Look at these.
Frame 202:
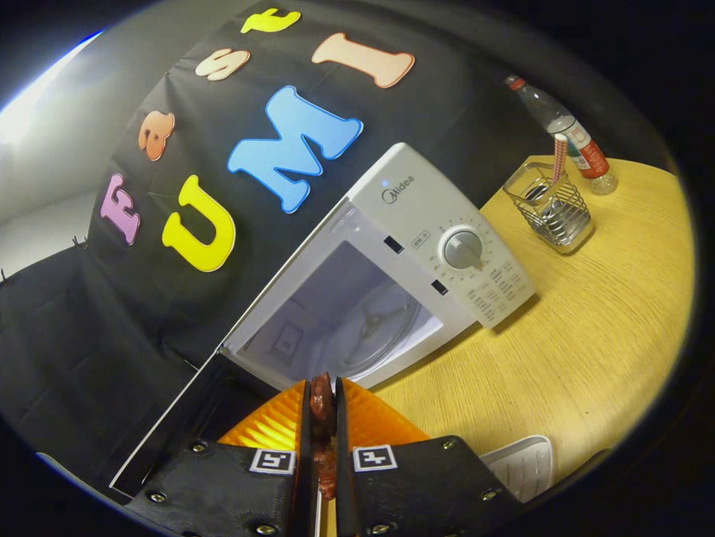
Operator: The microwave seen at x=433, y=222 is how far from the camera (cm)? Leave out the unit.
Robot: 22.5
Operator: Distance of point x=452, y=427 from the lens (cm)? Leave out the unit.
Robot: 21.5
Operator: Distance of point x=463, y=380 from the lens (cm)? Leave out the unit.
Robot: 26.1
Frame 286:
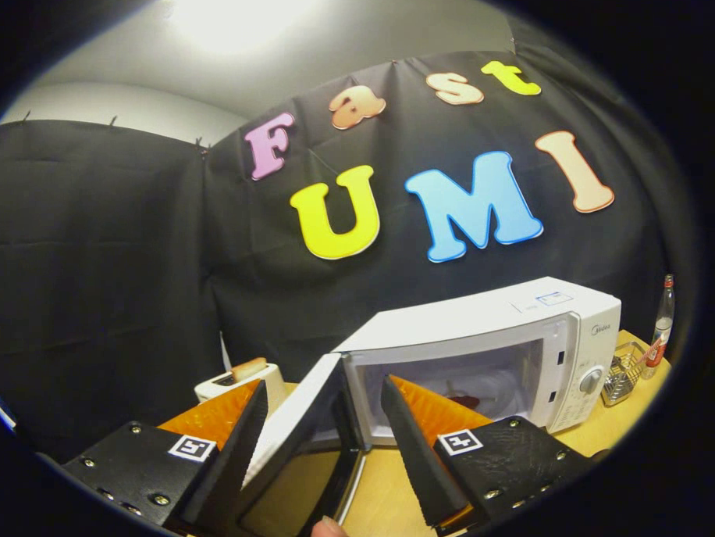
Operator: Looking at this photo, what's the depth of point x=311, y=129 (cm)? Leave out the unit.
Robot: 89.5
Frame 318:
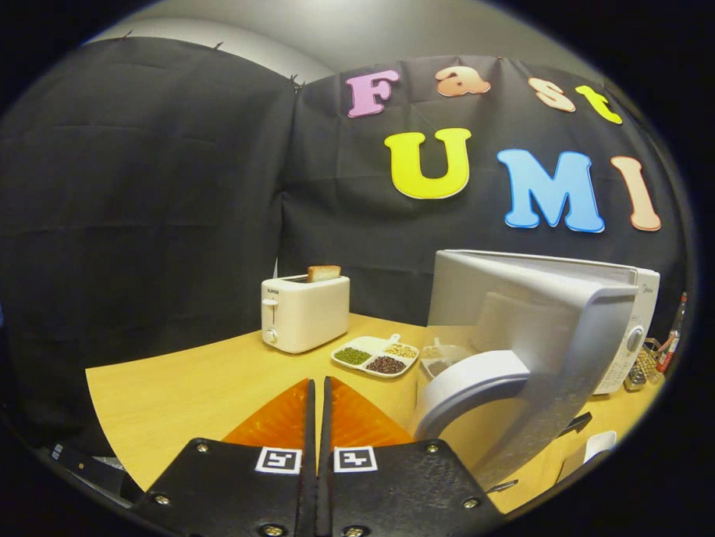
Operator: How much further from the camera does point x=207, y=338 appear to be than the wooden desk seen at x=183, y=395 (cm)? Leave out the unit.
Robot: 46.8
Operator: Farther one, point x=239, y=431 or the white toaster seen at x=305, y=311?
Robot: white toaster seen at x=305, y=311
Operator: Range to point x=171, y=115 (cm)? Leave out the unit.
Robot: 56.1
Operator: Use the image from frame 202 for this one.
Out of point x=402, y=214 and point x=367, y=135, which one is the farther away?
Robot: point x=367, y=135
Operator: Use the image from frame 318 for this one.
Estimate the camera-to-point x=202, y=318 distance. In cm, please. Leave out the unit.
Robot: 76.5
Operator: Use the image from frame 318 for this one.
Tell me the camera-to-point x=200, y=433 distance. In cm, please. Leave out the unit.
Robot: 22.2
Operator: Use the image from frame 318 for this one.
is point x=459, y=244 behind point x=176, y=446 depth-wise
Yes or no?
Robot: Yes
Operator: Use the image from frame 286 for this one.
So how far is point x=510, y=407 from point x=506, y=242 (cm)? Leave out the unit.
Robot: 48.4
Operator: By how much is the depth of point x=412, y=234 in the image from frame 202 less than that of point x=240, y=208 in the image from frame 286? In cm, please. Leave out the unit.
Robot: 74.1
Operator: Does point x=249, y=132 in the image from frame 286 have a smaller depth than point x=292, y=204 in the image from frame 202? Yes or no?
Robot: No
